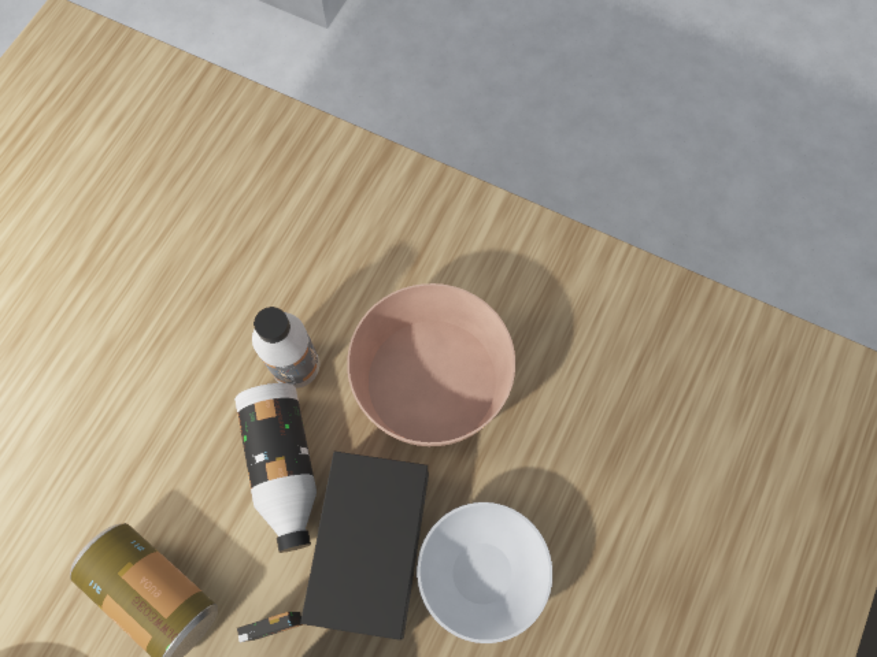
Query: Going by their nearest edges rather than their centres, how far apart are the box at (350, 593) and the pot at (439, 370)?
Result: about 1.7 cm
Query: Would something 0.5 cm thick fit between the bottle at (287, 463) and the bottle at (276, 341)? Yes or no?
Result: yes
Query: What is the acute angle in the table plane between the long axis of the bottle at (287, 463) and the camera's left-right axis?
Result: about 76 degrees
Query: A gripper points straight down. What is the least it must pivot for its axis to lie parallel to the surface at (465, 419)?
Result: about 90 degrees
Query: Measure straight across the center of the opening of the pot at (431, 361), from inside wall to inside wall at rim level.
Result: about 15.4 cm
